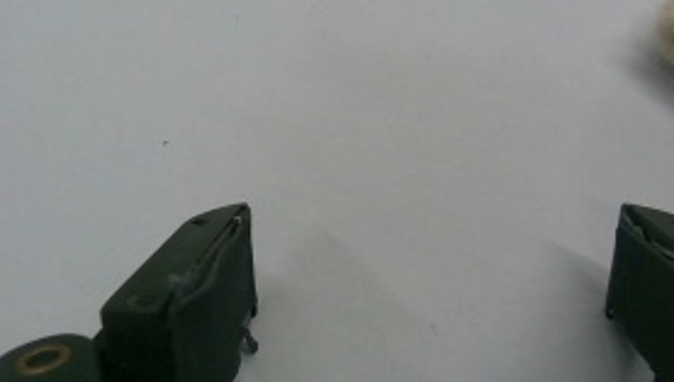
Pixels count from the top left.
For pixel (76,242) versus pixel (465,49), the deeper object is pixel (465,49).
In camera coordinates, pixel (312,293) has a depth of 0.11 m.
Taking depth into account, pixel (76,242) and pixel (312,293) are 0.05 m apart.
